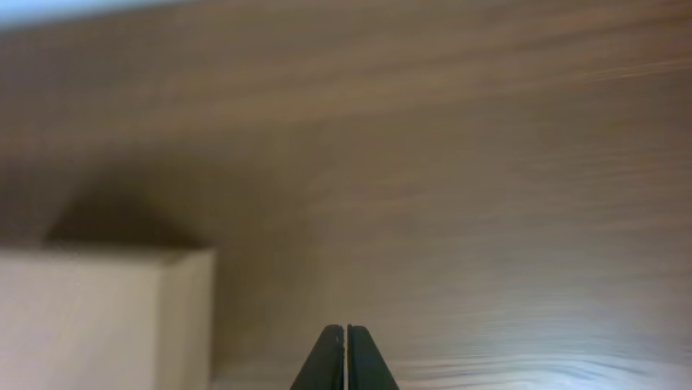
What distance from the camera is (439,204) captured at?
0.378 metres

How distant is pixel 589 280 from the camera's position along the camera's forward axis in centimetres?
36.1

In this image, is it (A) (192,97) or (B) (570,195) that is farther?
(A) (192,97)

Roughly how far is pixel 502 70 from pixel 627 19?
12.6 cm

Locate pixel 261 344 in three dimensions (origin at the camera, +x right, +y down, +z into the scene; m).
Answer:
(-0.083, 0.147, 0.384)

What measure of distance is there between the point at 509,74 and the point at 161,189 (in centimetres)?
36.7

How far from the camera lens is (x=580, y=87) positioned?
0.373 metres

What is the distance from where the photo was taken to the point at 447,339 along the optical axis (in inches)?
14.52

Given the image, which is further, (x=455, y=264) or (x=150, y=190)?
(x=150, y=190)

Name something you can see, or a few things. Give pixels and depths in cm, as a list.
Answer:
- container (74, 336): 28.6 cm

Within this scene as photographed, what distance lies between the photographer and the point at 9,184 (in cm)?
42.1

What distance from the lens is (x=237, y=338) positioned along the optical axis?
0.387m

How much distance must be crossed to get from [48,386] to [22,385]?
20 mm

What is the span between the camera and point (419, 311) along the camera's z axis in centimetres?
37.3

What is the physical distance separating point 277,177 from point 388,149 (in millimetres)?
114

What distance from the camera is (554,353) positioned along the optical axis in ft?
1.178

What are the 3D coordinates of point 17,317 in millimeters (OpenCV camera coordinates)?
(-247, 92, 292)
